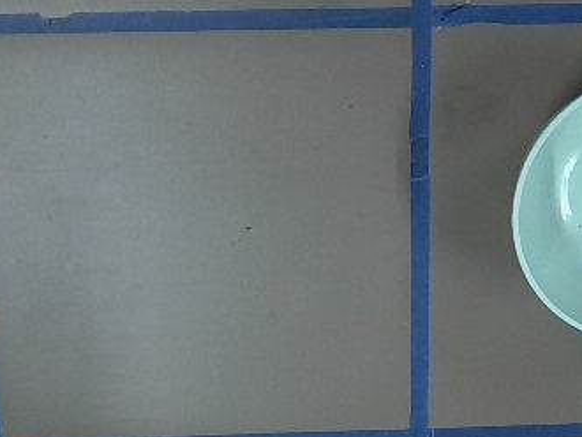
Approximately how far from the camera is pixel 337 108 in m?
0.431

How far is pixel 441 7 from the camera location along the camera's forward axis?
41.3 cm

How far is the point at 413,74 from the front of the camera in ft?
1.388

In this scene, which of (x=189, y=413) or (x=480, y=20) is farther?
(x=189, y=413)

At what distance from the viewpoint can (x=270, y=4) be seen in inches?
16.49

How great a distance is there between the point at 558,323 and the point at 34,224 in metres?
0.294

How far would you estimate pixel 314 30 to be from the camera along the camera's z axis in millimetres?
421

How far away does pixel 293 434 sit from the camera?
0.483m

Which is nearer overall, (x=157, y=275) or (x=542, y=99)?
(x=542, y=99)

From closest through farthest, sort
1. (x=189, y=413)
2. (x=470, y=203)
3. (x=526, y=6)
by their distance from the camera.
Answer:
(x=526, y=6)
(x=470, y=203)
(x=189, y=413)

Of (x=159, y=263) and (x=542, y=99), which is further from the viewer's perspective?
(x=159, y=263)

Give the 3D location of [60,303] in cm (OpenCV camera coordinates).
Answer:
(-12.6, 4.7, 47.0)

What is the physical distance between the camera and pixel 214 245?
0.455 meters

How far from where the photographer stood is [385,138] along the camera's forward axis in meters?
0.433

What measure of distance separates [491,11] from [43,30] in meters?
0.227

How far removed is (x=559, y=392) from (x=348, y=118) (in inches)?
7.98

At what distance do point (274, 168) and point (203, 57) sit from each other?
0.067 metres

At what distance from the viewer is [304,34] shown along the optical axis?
42.2cm

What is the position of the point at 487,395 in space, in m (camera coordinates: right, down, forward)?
(0.114, 0.104, 0.469)

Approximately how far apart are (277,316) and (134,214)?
0.096 m

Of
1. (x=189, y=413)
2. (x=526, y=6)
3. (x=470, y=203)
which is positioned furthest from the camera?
(x=189, y=413)

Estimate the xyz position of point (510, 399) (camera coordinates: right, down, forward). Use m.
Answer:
(0.128, 0.106, 0.469)

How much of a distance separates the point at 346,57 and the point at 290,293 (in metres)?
0.134
